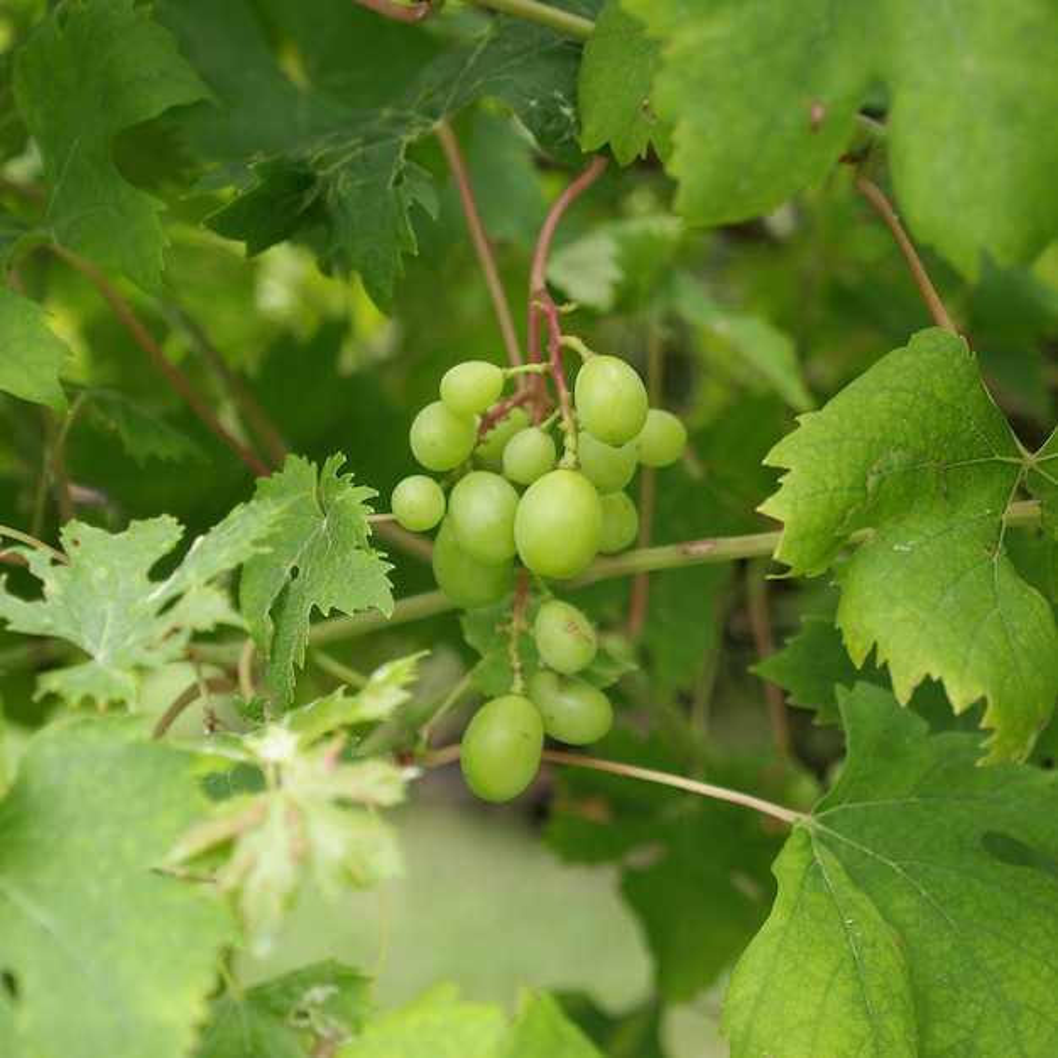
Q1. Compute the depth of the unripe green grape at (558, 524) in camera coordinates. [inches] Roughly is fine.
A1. I'd say 13 in.

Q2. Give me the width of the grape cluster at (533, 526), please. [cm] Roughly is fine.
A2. Probably around 4 cm.

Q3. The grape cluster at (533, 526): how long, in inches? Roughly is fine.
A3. Around 3 in long.

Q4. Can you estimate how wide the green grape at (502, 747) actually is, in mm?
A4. Somewhere near 15 mm.

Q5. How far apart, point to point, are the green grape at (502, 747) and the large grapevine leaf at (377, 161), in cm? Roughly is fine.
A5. Somewhere around 13 cm.

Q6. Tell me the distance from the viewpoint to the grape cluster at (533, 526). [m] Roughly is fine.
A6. Estimated at 0.33 m.

